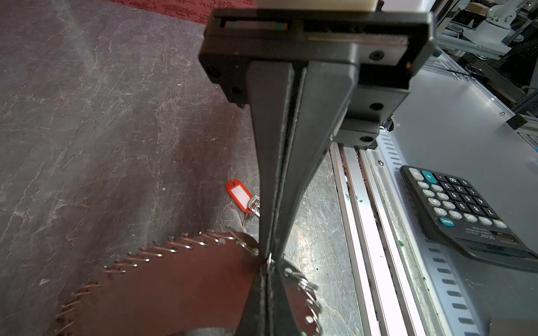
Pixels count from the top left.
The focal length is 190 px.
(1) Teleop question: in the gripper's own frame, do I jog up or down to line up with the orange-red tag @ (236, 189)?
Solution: Down.
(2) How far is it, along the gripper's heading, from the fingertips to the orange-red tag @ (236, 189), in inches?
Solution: 5.4 in.
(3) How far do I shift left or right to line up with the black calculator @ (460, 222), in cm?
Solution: Right 24.5 cm.
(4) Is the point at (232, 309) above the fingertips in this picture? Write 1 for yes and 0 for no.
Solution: 0.
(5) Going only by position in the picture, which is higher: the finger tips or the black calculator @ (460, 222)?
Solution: The black calculator @ (460, 222).
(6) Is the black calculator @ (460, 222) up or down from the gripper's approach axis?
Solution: Down.
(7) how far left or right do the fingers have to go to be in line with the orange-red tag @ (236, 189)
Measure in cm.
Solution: Left 3.5 cm.
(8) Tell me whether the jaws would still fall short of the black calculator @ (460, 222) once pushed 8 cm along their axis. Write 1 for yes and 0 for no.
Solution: 1
